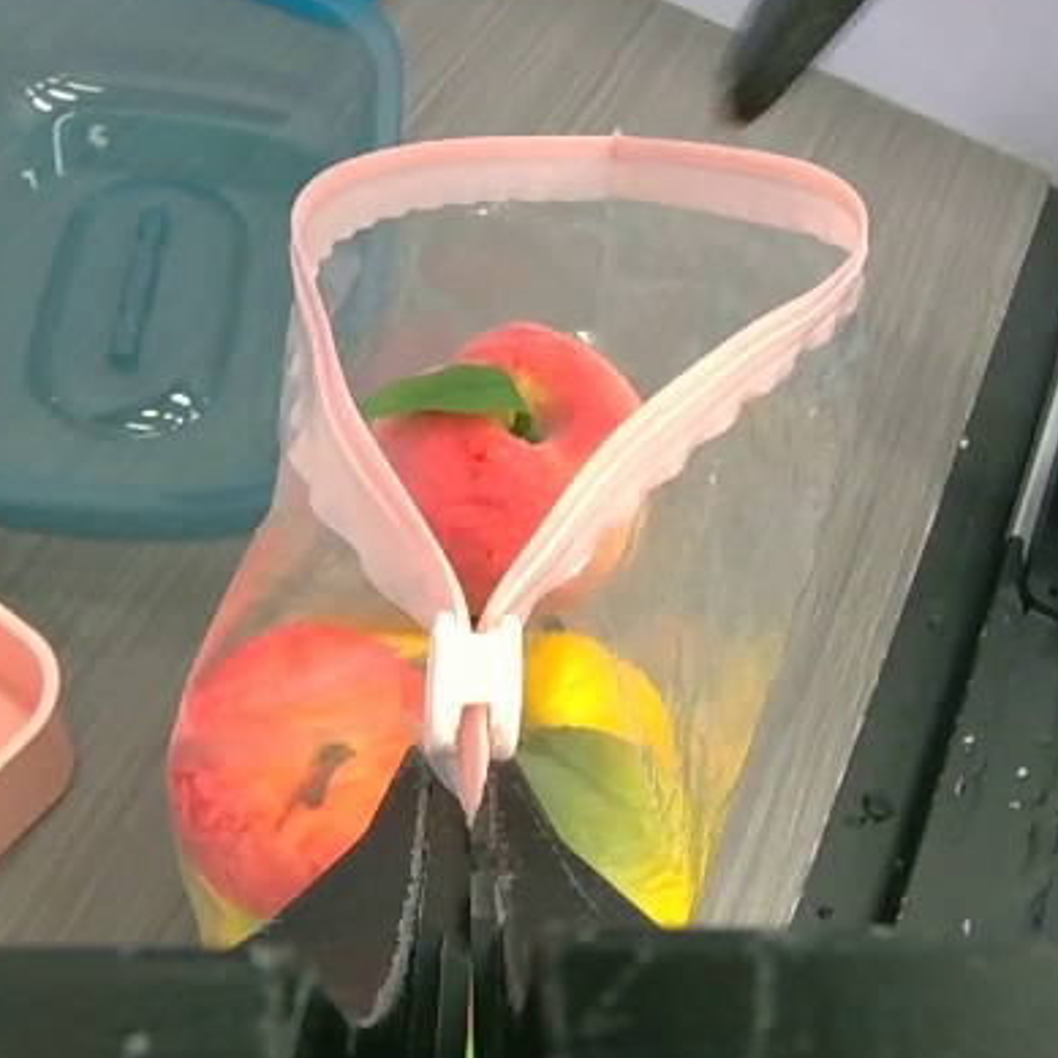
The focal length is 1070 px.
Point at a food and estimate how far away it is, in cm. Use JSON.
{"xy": [297, 730], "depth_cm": 21.7}
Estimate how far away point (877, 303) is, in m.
0.64
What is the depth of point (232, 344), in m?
0.55
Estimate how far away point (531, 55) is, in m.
0.69
